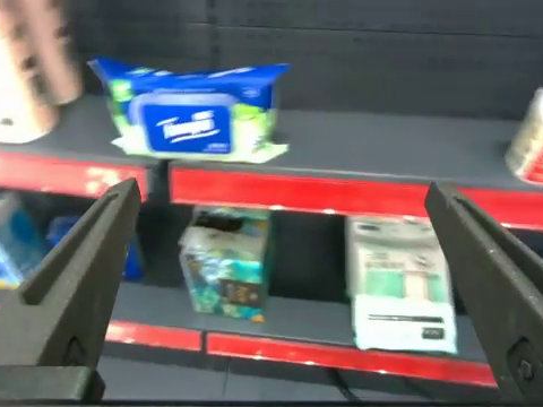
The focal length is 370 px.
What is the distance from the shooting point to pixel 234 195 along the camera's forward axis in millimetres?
421

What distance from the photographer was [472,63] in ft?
2.03

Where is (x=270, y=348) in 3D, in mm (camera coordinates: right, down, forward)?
(-3, 272, 696)

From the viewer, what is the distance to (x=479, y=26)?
58.9 centimetres

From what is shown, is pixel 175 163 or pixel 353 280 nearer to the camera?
pixel 175 163

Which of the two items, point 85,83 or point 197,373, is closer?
point 85,83

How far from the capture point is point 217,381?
2.988 ft

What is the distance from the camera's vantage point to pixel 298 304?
29.62 inches

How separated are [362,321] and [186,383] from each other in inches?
19.61

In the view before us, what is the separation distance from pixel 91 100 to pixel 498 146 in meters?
0.54

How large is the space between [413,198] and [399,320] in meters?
0.35

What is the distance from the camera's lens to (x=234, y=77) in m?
0.37

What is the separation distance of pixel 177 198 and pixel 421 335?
1.667 ft

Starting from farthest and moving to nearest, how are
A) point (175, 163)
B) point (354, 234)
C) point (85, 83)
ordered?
point (354, 234), point (85, 83), point (175, 163)

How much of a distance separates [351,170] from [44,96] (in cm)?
37.3

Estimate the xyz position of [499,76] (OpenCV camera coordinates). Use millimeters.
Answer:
(360, -202, 610)

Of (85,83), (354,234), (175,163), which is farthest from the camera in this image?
(354,234)

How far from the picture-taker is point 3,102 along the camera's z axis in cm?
41.0

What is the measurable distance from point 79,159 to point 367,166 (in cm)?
32.5

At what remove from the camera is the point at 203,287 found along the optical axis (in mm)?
651

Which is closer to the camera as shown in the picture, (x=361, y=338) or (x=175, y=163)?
(x=175, y=163)

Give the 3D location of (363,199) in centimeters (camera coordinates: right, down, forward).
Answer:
(9.9, -0.4, 41.2)

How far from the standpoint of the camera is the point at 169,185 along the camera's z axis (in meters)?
0.44
